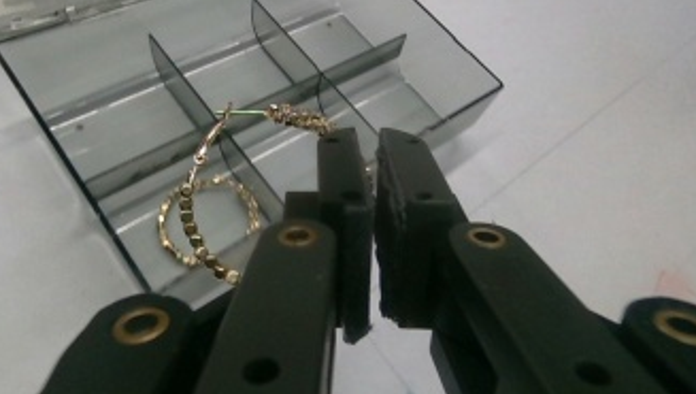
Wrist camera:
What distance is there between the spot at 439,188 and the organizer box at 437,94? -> 18.4 cm
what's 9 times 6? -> 54
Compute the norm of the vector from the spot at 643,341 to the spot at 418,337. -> 14.4 cm
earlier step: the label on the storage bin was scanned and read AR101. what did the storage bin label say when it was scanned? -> AR101
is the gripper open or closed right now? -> nearly closed
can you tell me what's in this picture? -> a black gripper is in front of a clear divided plastic box with gold beaded hoop earrings, on a white surface.
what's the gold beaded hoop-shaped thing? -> a hoop earring
